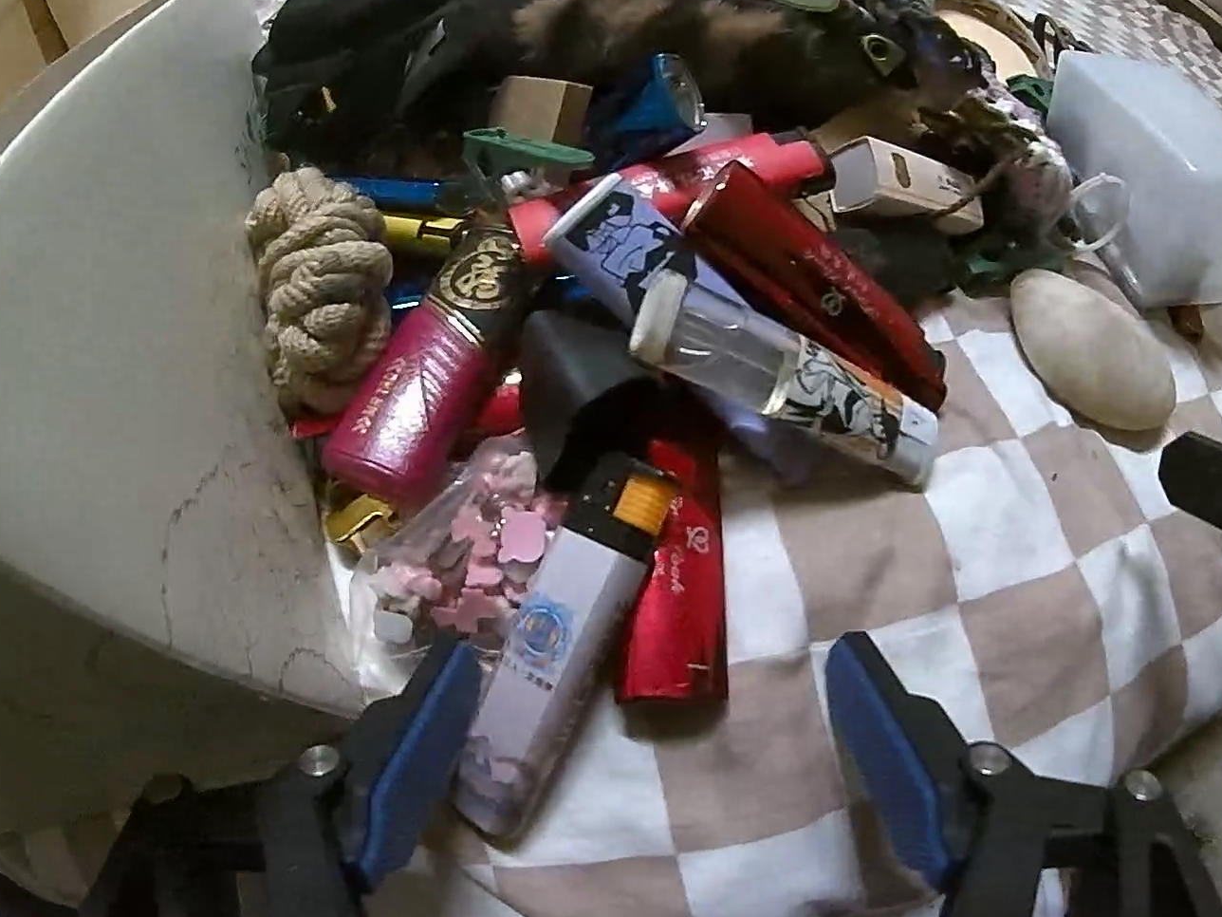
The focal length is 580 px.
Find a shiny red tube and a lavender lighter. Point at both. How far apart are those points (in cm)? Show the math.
Shiny red tube: pixel (679, 601), depth ≈ 10.8 cm
Lavender lighter: pixel (551, 677), depth ≈ 10.1 cm
Offset in the image plane ≈ 2.7 cm
Depth offset = 10.8 - 10.1 = 0.7 cm
Distance = sqrt(offset in the image plane^2 + depth offset^2) = sqrt(2.7^2 + 0.7^2) = 2.8 cm
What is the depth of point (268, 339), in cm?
11.5
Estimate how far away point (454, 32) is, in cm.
12.6
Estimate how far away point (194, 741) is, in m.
0.075
